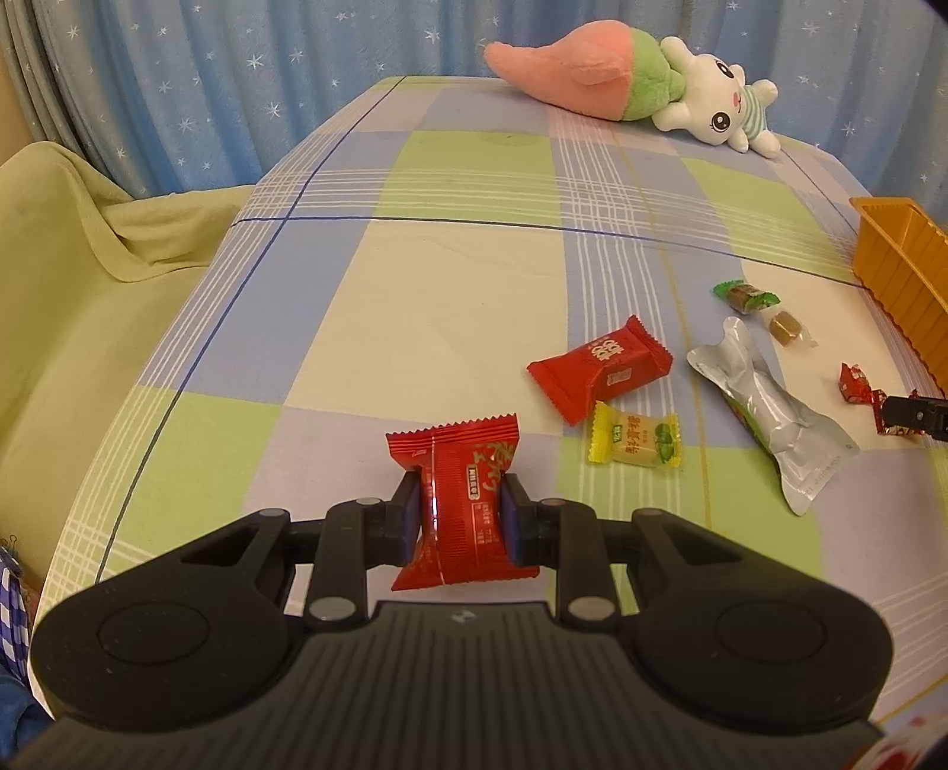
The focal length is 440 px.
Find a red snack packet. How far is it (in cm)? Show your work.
Pixel: (620, 362)
Edges: (588, 342), (617, 395)
Size in pixels = sqrt((617 - 588)**2 + (395 - 342)**2) = 60 px
True size ~ 3.0 cm
Distance = focal length * true size / size in pixels = 440 * 3.0 / 60 = 22.0 cm
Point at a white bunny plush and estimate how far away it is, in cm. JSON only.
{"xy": [718, 111], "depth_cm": 38.7}
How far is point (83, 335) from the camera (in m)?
0.745
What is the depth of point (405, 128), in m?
0.435
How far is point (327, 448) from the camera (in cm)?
21.0
